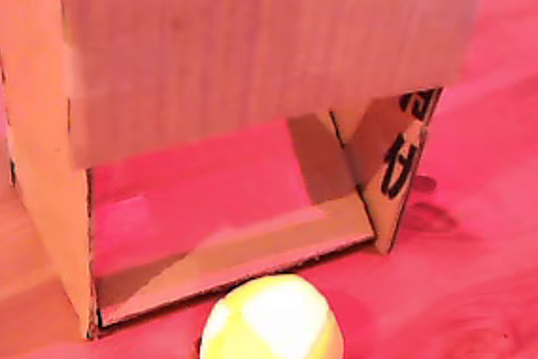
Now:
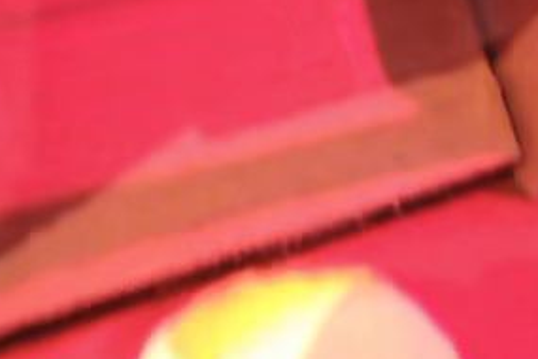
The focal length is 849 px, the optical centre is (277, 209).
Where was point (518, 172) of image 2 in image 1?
[375, 242]
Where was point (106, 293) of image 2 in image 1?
[193, 293]
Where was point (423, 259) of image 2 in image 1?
[330, 280]
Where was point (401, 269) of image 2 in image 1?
[320, 284]
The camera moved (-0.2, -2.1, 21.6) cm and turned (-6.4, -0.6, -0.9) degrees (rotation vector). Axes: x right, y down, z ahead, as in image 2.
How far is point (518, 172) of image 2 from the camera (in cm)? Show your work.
Same point in image 1: (375, 242)
Lens distortion: small
Corrected for the turn = (375, 242) rotated by (6.4, 0.6, 0.9) degrees = (384, 149)
Disparity in x = 384 − 518 = -134 px
Pixels from centre = 384 − 277 = 107 px
Depth = (focal length × move right − pixels from centre × move ahead) / disparity = (849 × (-0.2) − 107 × 21.6) / (-134) = (-169.8 − 2311.2) / (-134) = -2481 / (-134) = 18.5 cm
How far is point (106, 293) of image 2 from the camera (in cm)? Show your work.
Same point in image 1: (193, 293)
Lens distortion: small
Corrected for the turn = (193, 293) rotated by (6.4, 0.6, 0.9) degrees = (202, 197)
Disparity in x = 202 − 106 = 96 px
Pixels from centre = 202 − 277 = -75 px
Depth = (focal length × move right − pixels from centre × move ahead) / disparity = (849 × (-0.2) − (-75) × 21.6) / 96 = (-169.8 − (-1620)) / 96 = 1450.2 / 96 = 15.1 cm
